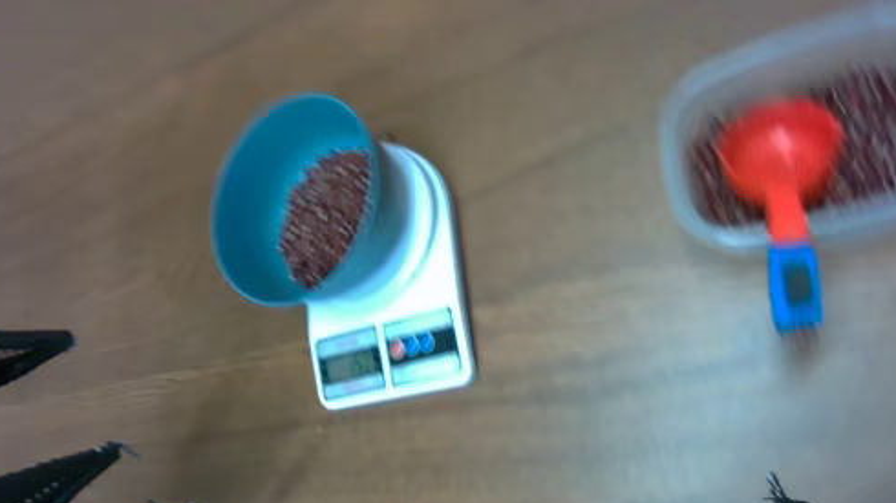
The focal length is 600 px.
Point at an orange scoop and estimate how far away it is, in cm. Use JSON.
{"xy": [781, 143], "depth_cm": 35.8}
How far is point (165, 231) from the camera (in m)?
0.680
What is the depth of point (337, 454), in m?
0.528
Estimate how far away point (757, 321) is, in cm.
39.3
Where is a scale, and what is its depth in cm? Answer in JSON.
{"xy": [390, 350], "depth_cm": 49.5}
